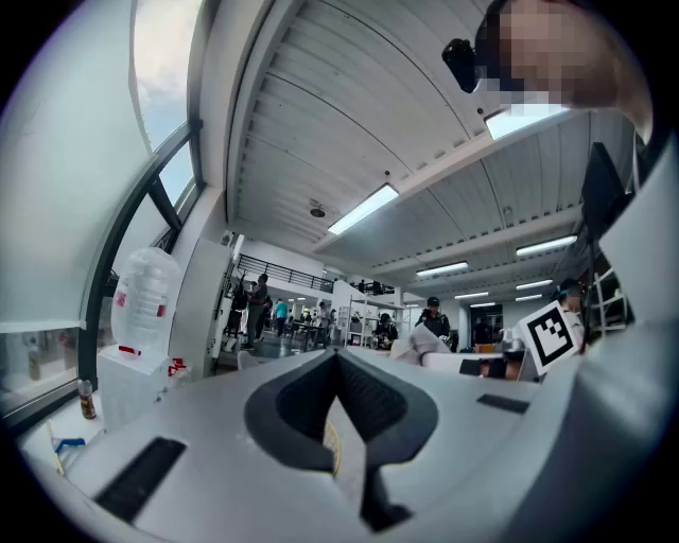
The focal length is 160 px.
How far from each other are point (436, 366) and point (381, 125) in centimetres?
178.9

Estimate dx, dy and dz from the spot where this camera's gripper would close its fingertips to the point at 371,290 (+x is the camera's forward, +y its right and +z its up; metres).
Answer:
(4.478, 1.034, -0.481)

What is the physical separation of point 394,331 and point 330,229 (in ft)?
7.923

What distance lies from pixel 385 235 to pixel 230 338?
361.5cm

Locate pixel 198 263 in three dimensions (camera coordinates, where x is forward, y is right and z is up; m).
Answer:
(1.479, -1.545, 0.094)

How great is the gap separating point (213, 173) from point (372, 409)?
7.833 feet

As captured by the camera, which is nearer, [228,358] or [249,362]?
[249,362]

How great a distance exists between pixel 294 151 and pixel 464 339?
21.249 ft

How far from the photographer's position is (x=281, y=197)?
7.494 feet

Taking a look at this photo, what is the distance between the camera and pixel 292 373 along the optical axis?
0.232ft

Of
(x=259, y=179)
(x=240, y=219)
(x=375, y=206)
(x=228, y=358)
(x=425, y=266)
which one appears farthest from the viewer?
(x=425, y=266)

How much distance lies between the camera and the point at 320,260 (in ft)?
12.385

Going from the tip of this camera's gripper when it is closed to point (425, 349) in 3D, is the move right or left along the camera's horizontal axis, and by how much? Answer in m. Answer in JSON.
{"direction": "right", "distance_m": 0.114}

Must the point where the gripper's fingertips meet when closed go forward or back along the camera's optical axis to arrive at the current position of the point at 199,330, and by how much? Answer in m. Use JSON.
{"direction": "forward", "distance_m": 1.245}

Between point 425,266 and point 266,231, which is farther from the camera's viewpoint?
point 425,266

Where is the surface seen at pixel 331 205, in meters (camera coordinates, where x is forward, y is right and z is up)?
(2.350, -0.071, 1.026)

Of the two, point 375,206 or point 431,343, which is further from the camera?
point 375,206

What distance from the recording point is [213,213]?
1.772 metres

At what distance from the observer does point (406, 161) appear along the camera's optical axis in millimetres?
1462

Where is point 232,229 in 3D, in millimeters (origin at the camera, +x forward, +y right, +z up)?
(2819, -2059, 845)

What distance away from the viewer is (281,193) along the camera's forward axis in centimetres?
218.9

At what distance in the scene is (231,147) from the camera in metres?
1.259

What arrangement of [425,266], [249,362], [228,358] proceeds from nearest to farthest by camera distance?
[249,362]
[228,358]
[425,266]

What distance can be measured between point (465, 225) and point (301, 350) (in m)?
4.594

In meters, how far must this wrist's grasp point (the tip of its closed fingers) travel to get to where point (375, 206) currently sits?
1.846

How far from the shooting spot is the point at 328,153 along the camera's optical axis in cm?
151.1

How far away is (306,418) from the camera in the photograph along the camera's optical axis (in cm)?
6.7
